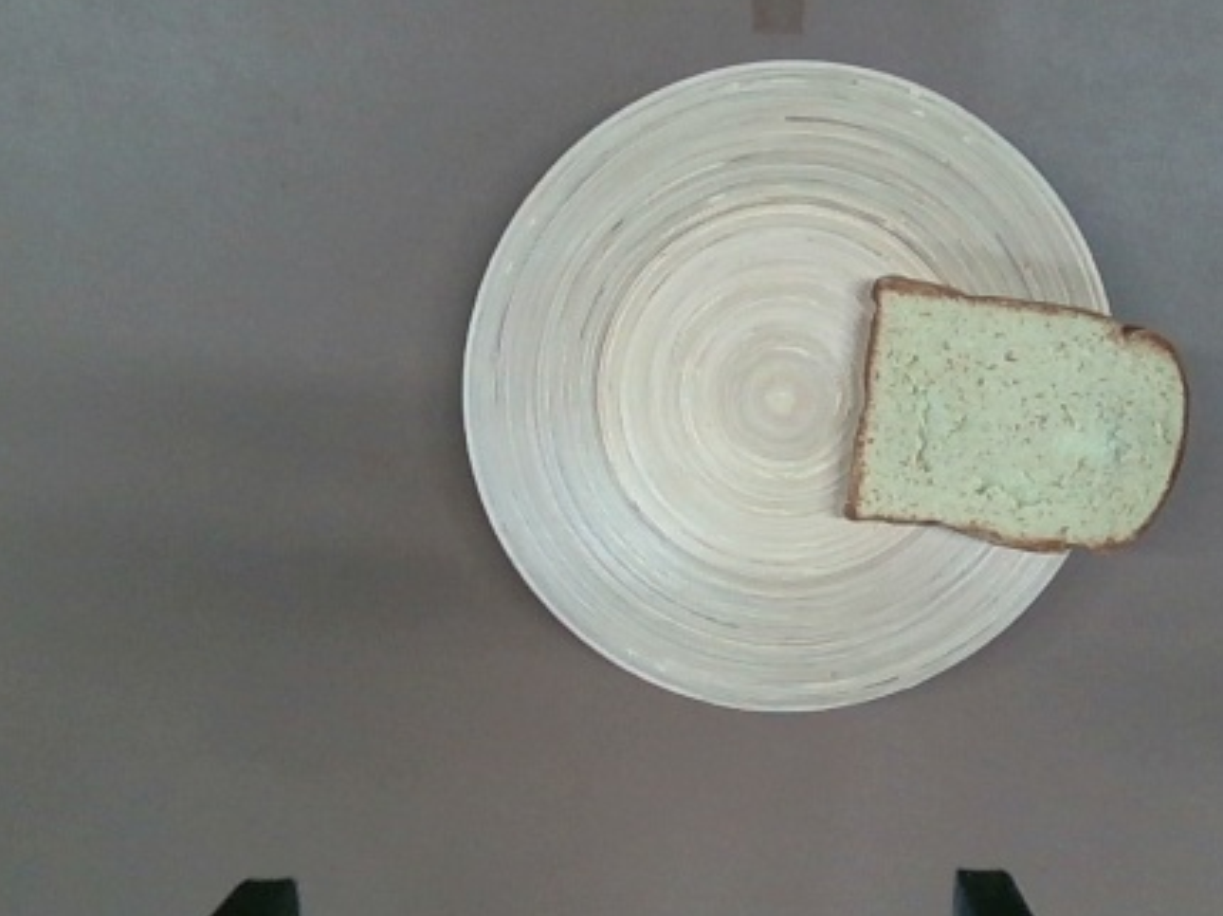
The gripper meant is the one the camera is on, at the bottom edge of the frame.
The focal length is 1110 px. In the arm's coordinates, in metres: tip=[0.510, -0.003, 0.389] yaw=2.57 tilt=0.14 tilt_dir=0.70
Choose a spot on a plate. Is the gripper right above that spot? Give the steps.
Plate: pixel (695, 382)
Going straight down, the gripper lands at: (714, 429)
Offset right in the image ≈ -0.009 m
Offset up in the image ≈ 0.024 m
Image right, in the arm's axes = (cos(yaw), sin(yaw)) = (cos(2.57), sin(2.57)) = (-0.841, 0.541)
Image up, in the arm's axes = (-sin(yaw), cos(yaw)) = (-0.541, -0.841)
Move = offset right · image right + offset up · image up = -0.009 · (-0.841, 0.541) + 0.024 · (-0.541, -0.841) = (-0.005, -0.025) m
New position = tip + move = (0.510, -0.003) + (-0.005, -0.025) = (0.505, -0.028) m
Length of the move = √((-0.005)² + (-0.025)²) = 0.025 m
Lined up (within 0.02 m)? 0.025 ≥ 0.02, so no
